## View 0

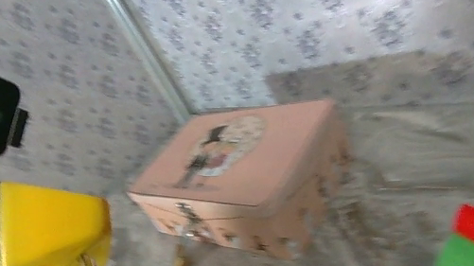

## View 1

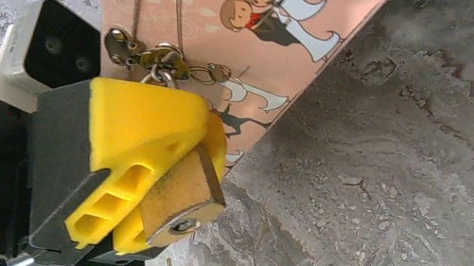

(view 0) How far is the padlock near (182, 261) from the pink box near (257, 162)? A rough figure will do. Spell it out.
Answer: one hundred sixty millimetres
